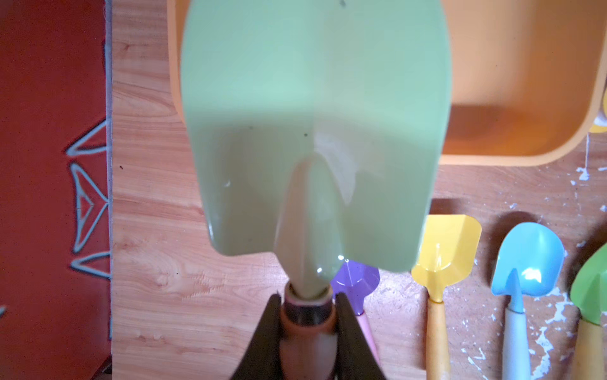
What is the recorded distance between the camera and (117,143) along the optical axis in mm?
259

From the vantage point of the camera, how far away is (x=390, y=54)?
4.7cm

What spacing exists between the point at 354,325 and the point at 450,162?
6.20 inches

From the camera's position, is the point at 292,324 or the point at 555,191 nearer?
the point at 292,324

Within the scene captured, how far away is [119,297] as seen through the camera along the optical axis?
0.279 metres

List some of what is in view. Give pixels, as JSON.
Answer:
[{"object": "pale green shovel", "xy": [312, 131]}]

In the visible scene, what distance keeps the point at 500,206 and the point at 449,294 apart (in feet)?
0.381

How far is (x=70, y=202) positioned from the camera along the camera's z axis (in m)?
0.266

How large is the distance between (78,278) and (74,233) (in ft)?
0.194

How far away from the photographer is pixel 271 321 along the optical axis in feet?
0.247

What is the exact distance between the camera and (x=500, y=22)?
225 millimetres

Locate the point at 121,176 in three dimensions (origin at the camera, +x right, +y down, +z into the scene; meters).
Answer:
(-0.229, -0.008, 0.262)

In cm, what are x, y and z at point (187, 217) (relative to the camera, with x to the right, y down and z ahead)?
(-14.9, 3.9, 26.5)

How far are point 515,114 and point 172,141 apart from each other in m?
0.386

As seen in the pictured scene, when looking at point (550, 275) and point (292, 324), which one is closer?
point (292, 324)

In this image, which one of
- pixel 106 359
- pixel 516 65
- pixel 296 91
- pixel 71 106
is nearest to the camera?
pixel 296 91

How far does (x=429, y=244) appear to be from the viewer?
0.246 m

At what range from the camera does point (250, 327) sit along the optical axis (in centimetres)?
27.5
